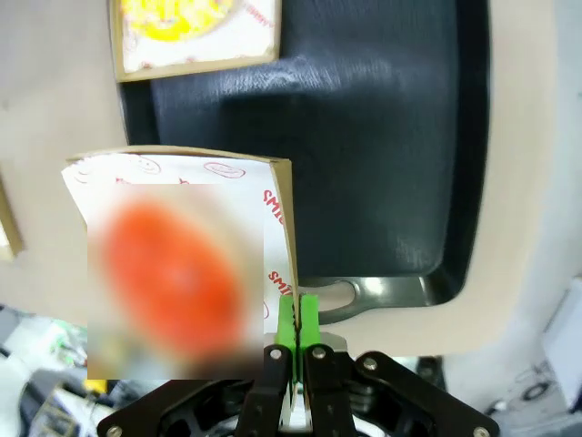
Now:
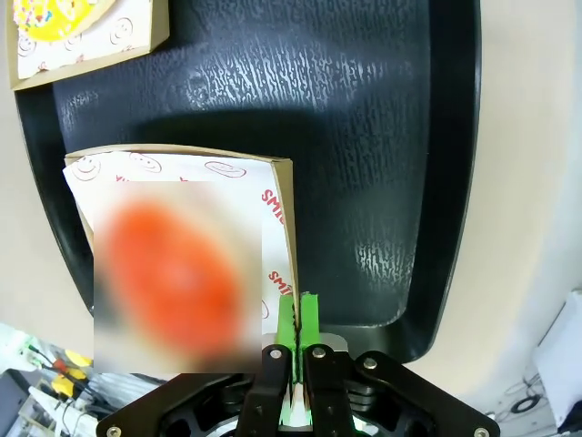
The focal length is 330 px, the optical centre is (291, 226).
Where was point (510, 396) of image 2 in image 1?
[520, 383]
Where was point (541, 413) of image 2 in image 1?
[551, 399]
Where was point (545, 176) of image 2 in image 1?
[539, 153]
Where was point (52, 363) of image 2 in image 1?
[83, 361]
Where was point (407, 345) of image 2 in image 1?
[446, 289]
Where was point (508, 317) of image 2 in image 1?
[520, 267]
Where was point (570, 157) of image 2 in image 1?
[557, 138]
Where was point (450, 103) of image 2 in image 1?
[472, 103]
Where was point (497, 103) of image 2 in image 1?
[503, 102]
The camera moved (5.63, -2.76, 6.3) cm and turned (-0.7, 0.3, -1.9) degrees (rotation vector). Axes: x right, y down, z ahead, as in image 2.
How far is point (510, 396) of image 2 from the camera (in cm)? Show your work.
Match in image 1: (520, 383)
Lens distortion: too large to triangulate
Estimated depth: about 156.9 cm
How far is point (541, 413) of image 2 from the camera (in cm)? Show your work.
Match in image 1: (551, 399)
Lens distortion: too large to triangulate
Estimated depth: about 164.3 cm
